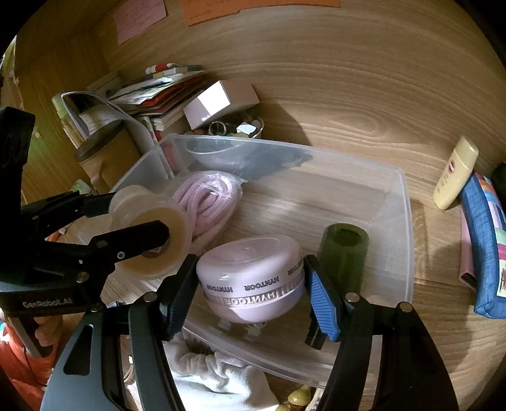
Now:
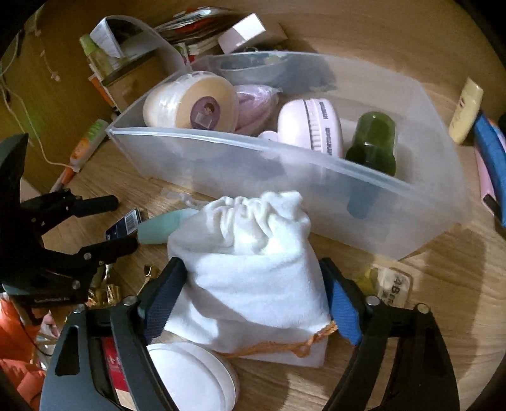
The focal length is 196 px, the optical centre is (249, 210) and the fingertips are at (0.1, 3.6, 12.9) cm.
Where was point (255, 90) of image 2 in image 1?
[218, 182]
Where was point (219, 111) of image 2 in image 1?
[169, 239]
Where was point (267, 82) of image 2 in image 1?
[234, 165]
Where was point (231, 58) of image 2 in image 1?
[194, 141]
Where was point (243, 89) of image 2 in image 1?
[206, 179]
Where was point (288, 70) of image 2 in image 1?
[258, 150]
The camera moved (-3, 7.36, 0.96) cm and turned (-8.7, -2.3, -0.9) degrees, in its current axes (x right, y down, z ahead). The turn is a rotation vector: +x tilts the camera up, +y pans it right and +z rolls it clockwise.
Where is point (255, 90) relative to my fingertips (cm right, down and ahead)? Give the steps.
Match in image 1: (218, 182)
Lens distortion: too large to triangulate
Depth by eye: about 19.4 cm
Right of the camera: about 0.7 cm
Down from the camera: about -13.8 cm
Offset = (right, down, depth) - fingertips = (0.7, -13.8, 19.4) - (0.1, 3.6, 12.9) = (0.6, -17.4, 6.5) cm
Between the fingers? no
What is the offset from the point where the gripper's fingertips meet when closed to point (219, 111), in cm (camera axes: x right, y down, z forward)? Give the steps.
Match in image 1: (169, 239)
Lens distortion: too large to triangulate
Depth by eye: about 13.3 cm
Right of the camera: about -2.3 cm
Down from the camera: about -7.5 cm
Offset = (right, down, depth) - fingertips = (-2.3, -7.5, 13.3) - (0.1, 3.6, 12.9) = (-2.4, -11.1, 0.4) cm
Between the fingers? no
